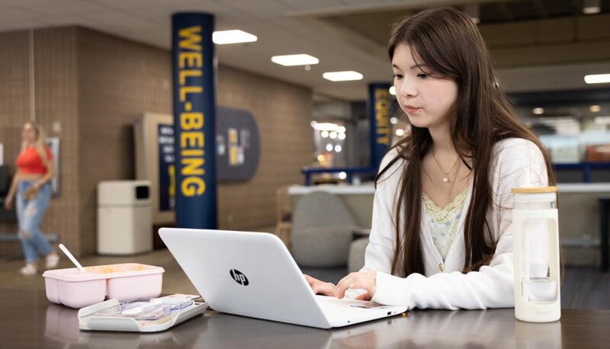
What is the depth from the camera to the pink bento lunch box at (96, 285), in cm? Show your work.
Opposite edges: (45, 290), (163, 280)
True size across the line of sight ≈ 26.3 cm
Size in pixels = sqrt((163 - 45)^2 + (290 - 280)^2) = 118 px
Focal length ≈ 720 px
Depth = focal length * true size / size in pixels = 720 * 26.3 / 118 = 160.5 cm
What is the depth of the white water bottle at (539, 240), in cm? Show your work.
Opposite edges: (530, 177), (532, 323)
True size across the line of sight ≈ 25.7 cm
Size in pixels = sqrt((532 - 530)^2 + (323 - 177)^2) = 146 px
Depth = focal length * true size / size in pixels = 720 * 25.7 / 146 = 126.7 cm
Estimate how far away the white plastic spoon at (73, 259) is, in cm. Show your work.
Opposite edges: (59, 243), (84, 272)
True size across the line of sight ≈ 8.6 cm
Size in pixels = sqrt((84 - 59)^2 + (272 - 243)^2) = 38 px
Depth = focal length * true size / size in pixels = 720 * 8.6 / 38 = 162.9 cm
